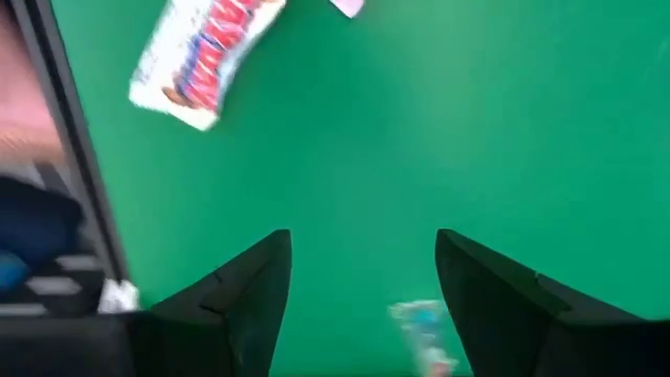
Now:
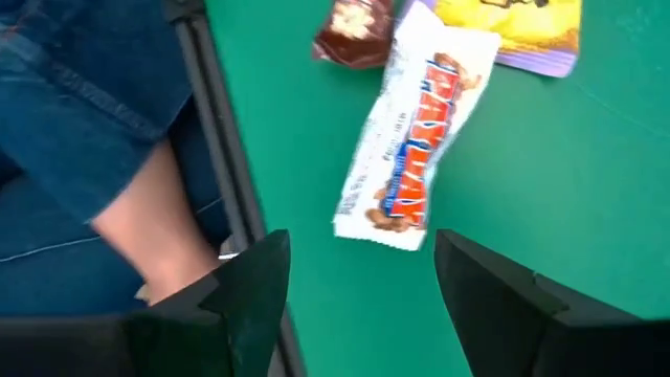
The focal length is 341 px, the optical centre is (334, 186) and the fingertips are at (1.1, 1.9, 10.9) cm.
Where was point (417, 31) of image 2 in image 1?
out of view
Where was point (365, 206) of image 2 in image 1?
[162, 83]
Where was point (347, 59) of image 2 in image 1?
out of view
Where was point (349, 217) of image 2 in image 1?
[144, 86]
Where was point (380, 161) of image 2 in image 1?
[176, 46]
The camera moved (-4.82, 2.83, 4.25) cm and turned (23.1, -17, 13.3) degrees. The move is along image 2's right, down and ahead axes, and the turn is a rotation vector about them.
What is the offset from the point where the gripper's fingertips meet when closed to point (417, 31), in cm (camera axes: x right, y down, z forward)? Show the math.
Match in image 1: out of view, so can't triangulate
Depth ≈ 14.1 cm
Right of the camera = (x − centre x) × depth / focal length = (417 − 334) × 14.1 / 341 = 3.4 cm
Down from the camera = (y − centre y) × depth / focal length = (31 − 186) × 14.1 / 341 = -6.4 cm
Offset = (right, down, depth) − fingertips = (3.4, -6.4, 14.1) − (1.1, 1.9, 10.9) = (2.3, -8.3, 3.2) cm
Between the fingers? no
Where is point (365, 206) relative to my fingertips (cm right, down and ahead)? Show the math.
Match in image 1: (162, 83)
Lens distortion: small
Corrected for the turn = (162, 83) rotated by (-23.1, 17, -13.3) degrees = (276, 253)
Shift in x = 276 − 365 = -89 px
Pixels from centre = 276 − 334 = -58 px
Depth = (focal length × move right − pixels from centre × move ahead) / shift = (341 × (-4.82) − (-58) × 4.25) / (-89) = (-1643.62 − (-246.5)) / (-89) = -1397.12 / (-89) = 15.7 cm
Right of the camera = (x − centre x) × depth / focal length = (365 − 334) × 15.7 / 341 = 1.4 cm
Down from the camera = (y − centre y) × depth / focal length = (206 − 186) × 15.7 / 341 = 0.9 cm
Offset = (right, down, depth) − fingertips = (1.4, 0.9, 15.7) − (1.1, 1.9, 10.9) = (0.3, -1.0, 4.8) cm
Between the fingers? no
